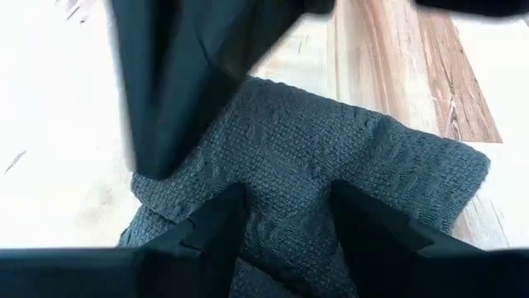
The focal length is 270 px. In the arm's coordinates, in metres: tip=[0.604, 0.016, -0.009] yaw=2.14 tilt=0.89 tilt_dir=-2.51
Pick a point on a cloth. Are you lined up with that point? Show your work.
Cloth: at (331, 157)
Spot straight below the gripper: (291, 198)
Offset right in the image ≈ 0.015 m
Offset up in the image ≈ 0.009 m
Image right, in the arm's axes = (cos(yaw), sin(yaw)) = (cos(2.14), sin(2.14)) = (-0.539, 0.842)
Image up, in the arm's axes = (-sin(yaw), cos(yaw)) = (-0.842, -0.539)
Move = offset right × image right + offset up × image up = 0.015 × (-0.539, 0.842) + 0.009 × (-0.842, -0.539) = (-0.016, 0.008) m
Target = tip + move = (0.604, 0.016) + (-0.016, 0.008) = (0.588, 0.024) m
Length of the move = √((-0.016)² + 0.008²) = 0.018 m
Lined up (within 0.02 m)? 0.018 < 0.02, so yes
